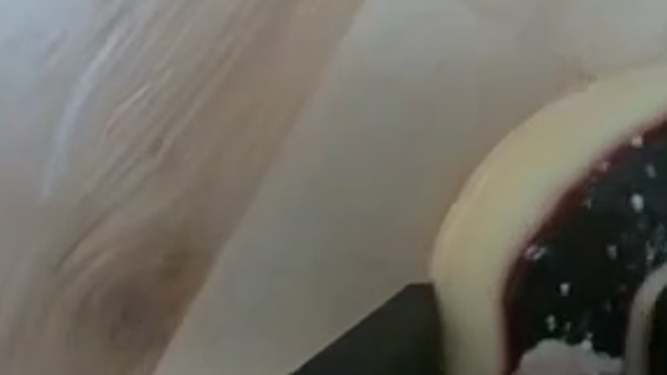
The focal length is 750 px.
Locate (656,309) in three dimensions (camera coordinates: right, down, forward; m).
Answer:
(0.042, 0.016, 0.092)

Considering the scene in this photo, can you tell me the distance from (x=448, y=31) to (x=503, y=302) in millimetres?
44

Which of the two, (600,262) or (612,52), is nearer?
(600,262)

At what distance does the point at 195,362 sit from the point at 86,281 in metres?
0.019

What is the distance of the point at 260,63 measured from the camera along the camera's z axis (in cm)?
11.0

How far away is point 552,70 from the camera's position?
0.372 ft

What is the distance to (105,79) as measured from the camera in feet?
0.355

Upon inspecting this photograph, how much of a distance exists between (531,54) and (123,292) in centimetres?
6.9

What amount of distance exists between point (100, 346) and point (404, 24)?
63 millimetres

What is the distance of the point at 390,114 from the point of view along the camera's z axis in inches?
4.41

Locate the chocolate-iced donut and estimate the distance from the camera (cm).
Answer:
[589, 274], 8.8 cm

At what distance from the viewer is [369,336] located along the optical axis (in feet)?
0.280

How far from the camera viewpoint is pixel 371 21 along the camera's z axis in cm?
11.0

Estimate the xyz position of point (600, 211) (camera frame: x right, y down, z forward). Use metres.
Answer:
(0.033, 0.003, 0.087)

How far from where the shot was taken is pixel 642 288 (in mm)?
89

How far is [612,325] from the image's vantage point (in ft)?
0.291

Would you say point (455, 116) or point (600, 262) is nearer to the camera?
point (600, 262)
